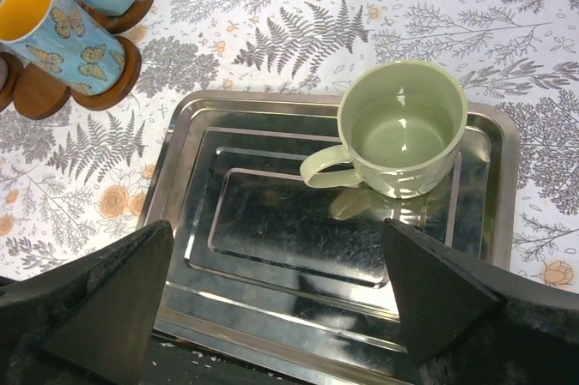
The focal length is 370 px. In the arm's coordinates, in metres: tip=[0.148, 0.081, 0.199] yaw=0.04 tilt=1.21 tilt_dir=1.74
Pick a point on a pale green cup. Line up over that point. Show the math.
Pale green cup: at (402, 108)
Going straight down, the gripper lands at: (351, 270)
Gap right in the picture ≈ 0.057 m
Gap up in the picture ≈ 0.135 m
Picture right, in the arm's axes = (cos(yaw), sin(yaw)) = (cos(0.04), sin(0.04)) = (0.999, 0.040)
Picture up, in the arm's axes = (-sin(yaw), cos(yaw)) = (-0.040, 0.999)
Move = gap right · picture right + gap up · picture up = 0.057 · (0.999, 0.040) + 0.135 · (-0.040, 0.999) = (0.052, 0.137) m
New position = tip + move = (0.148, 0.081) + (0.052, 0.137) = (0.200, 0.218) m
Distance to move = √(0.052² + 0.137²) = 0.147 m
Already lined up (within 0.02 m)? 0.147 ≥ 0.02, so no
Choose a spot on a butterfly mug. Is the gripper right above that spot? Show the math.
Butterfly mug: at (45, 28)
Going straight down, the gripper lands at: (351, 270)
Gap right in the picture ≈ -0.276 m
Gap up in the picture ≈ 0.239 m
Picture right, in the arm's axes = (cos(yaw), sin(yaw)) = (cos(0.04), sin(0.04)) = (0.999, 0.040)
Picture up, in the arm's axes = (-sin(yaw), cos(yaw)) = (-0.040, 0.999)
Move = gap right · picture right + gap up · picture up = -0.276 · (0.999, 0.040) + 0.239 · (-0.040, 0.999) = (-0.285, 0.228) m
New position = tip + move = (0.148, 0.081) + (-0.285, 0.228) = (-0.137, 0.309) m
Distance to move = √((-0.285)² + 0.228²) = 0.365 m
Lined up (within 0.02 m)? 0.365 ≥ 0.02, so no
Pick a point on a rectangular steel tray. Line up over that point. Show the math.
Rectangular steel tray: at (278, 294)
Going straight down, the gripper lands at: (351, 270)
Gap right in the picture ≈ -0.068 m
Gap up in the picture ≈ -0.019 m
Picture right, in the arm's axes = (cos(yaw), sin(yaw)) = (cos(0.04), sin(0.04)) = (0.999, 0.040)
Picture up, in the arm's axes = (-sin(yaw), cos(yaw)) = (-0.040, 0.999)
Move = gap right · picture right + gap up · picture up = -0.068 · (0.999, 0.040) + (-0.019) · (-0.040, 0.999) = (-0.067, -0.022) m
New position = tip + move = (0.148, 0.081) + (-0.067, -0.022) = (0.081, 0.059) m
Distance to move = √((-0.067)² + (-0.022)²) = 0.071 m
Already lined up (within 0.02 m)? 0.071 ≥ 0.02, so no
